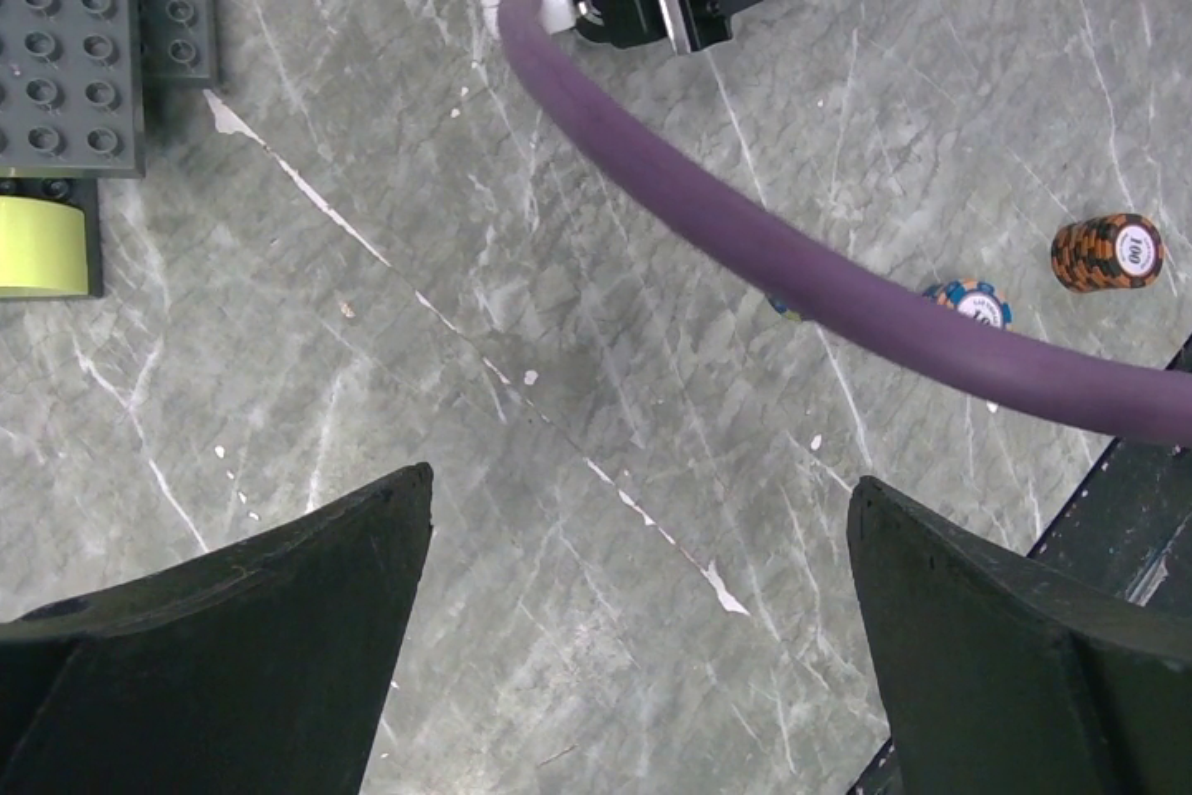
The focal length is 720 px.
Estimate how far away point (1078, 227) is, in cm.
38.8
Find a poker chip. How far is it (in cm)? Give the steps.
Position in the image: (1110, 249)
Edge pixels: (1106, 216), (1111, 289)
Span in the image = √((1111 - 1106)² + (289 - 216)²) = 73 px
True span ≈ 3.8 cm
Depth = focal length · true span / span in the image = 720 · 3.8 / 73 = 37.5 cm
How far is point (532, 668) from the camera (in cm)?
31.6
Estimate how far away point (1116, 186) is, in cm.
41.1
